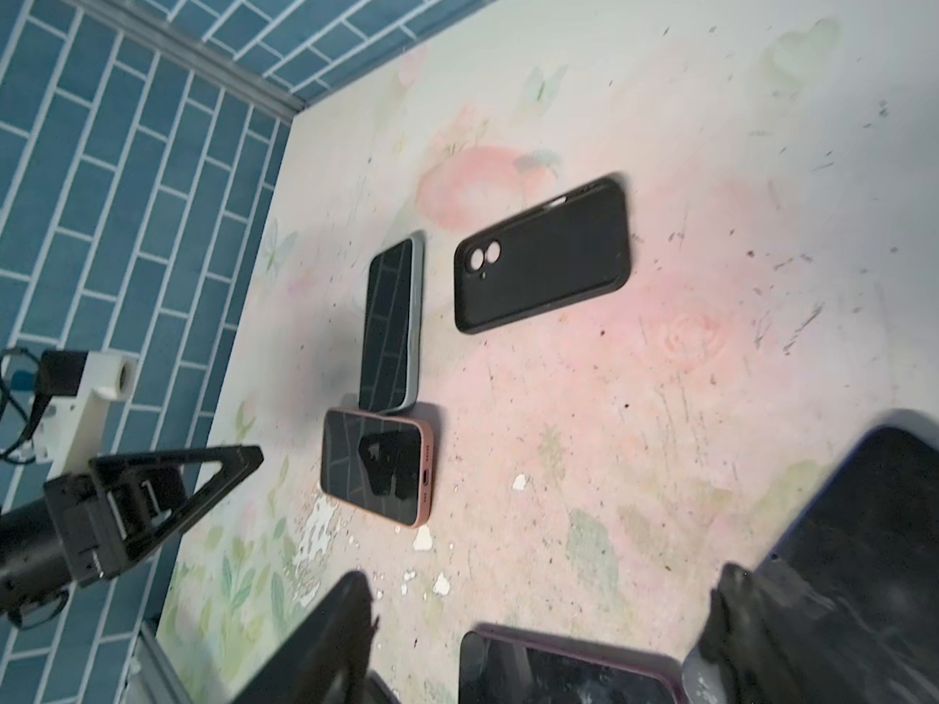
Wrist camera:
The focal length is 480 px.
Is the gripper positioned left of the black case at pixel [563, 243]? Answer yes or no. Yes
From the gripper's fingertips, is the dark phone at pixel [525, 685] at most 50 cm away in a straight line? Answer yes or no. Yes
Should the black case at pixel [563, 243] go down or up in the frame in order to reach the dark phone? Down
